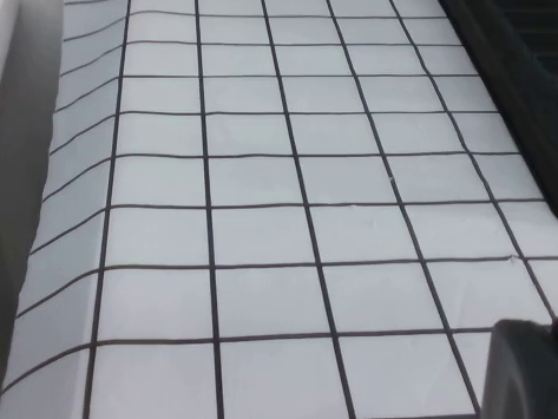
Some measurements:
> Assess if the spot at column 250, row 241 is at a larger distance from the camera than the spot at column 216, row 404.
yep
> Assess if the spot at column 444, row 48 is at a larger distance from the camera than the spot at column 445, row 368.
yep
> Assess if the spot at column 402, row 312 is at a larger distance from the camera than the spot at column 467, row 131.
nope
